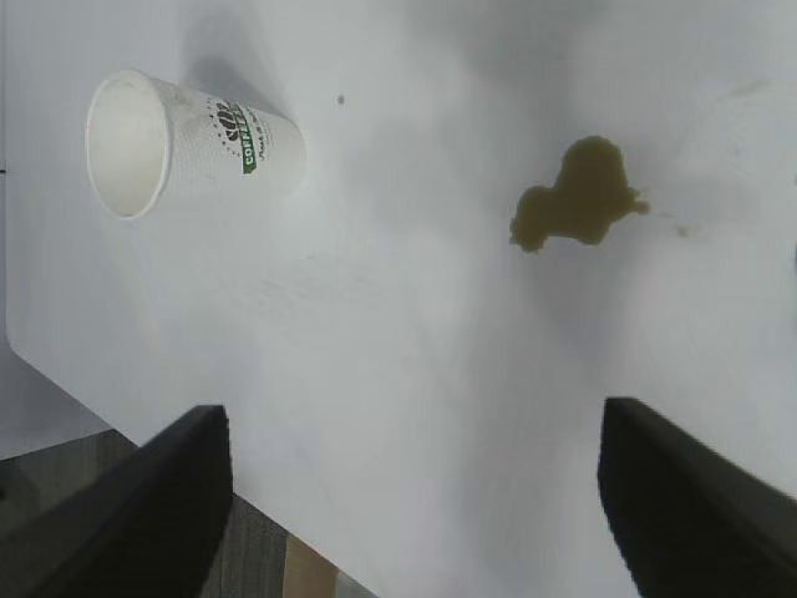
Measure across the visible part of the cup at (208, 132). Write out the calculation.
True size ≈ 12.3 cm
Edge pixels: (86, 150), (288, 121)
Size in the image = sqrt((288 - 86)^2 + (150 - 121)^2) = 204 px
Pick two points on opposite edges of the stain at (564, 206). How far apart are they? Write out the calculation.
True size ≈ 6.7 cm
Edge pixels: (510, 240), (624, 170)
Size in the image = sqrt((624 - 510)^2 + (240 - 170)^2) = 134 px
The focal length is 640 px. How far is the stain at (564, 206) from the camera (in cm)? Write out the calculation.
Distance = focal length * true size / size in the image = 640 * 6.7 / 134 = 32.0 cm
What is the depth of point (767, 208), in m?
0.27
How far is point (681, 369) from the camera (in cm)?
29.7
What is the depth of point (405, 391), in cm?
39.6
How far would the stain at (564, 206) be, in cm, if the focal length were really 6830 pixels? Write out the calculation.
Distance = focal length * true size / size in the image = 6830 * 6.7 / 134 = 341.5 cm
